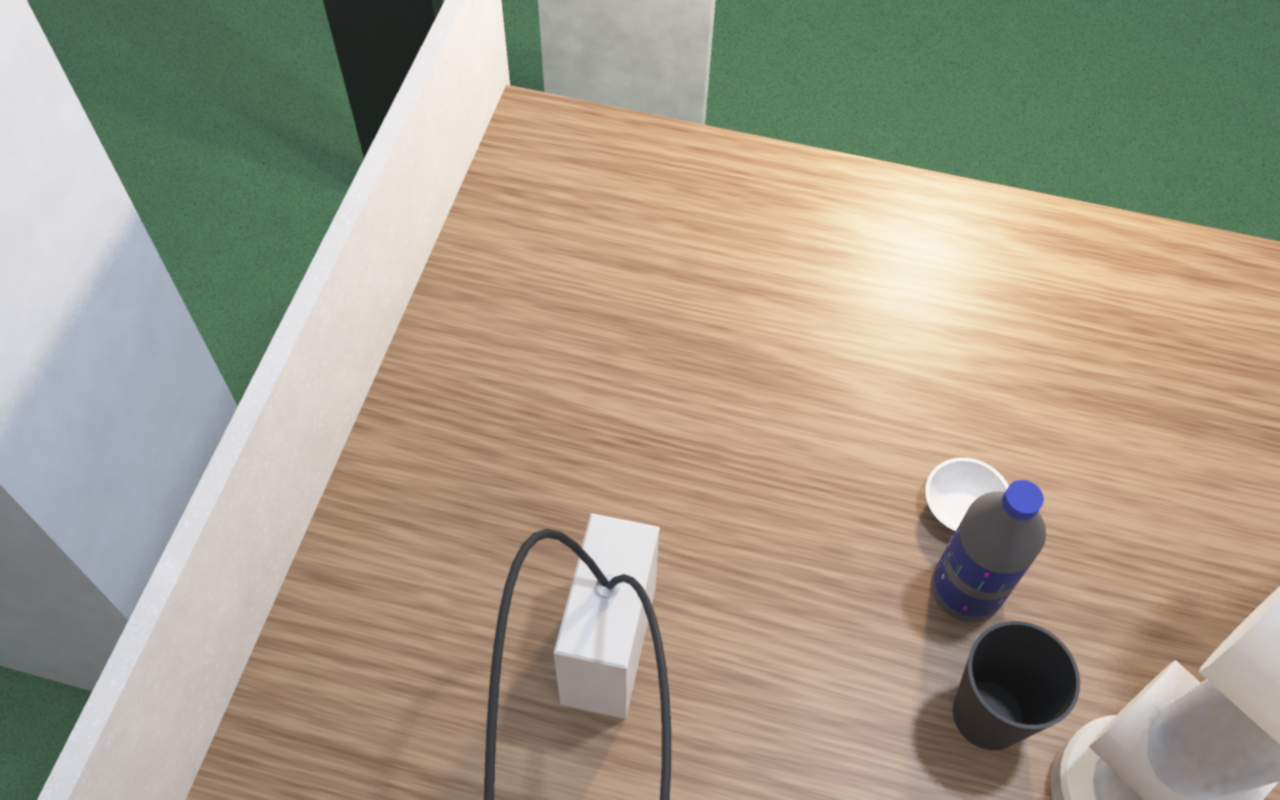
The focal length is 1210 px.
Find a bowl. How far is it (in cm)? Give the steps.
Pixel: (960, 488)
Endpoints: (932, 509), (988, 465)
Span in the image = √((988 − 932)² + (509 − 465)²) = 71 px
True span ≈ 7.0 cm
Distance = focal length × true span ÷ span in the image = 1210 × 7.0 ÷ 71 = 119.3 cm
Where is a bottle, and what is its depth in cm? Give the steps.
Pixel: (990, 552)
Endpoints: (957, 528), (1026, 570)
Span in the image = √((1026 − 957)² + (570 − 528)²) = 81 px
True span ≈ 6.5 cm
Distance = focal length × true span ÷ span in the image = 1210 × 6.5 ÷ 81 = 97.1 cm
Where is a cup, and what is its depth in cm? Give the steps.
Pixel: (1014, 685)
Endpoints: (999, 749), (1039, 627)
Span in the image = √((1039 − 999)² + (749 − 627)²) = 128 px
True span ≈ 10.8 cm
Distance = focal length × true span ÷ span in the image = 1210 × 10.8 ÷ 128 = 102.1 cm
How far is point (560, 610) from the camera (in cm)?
111.5
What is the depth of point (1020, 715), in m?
1.07
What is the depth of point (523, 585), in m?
1.13
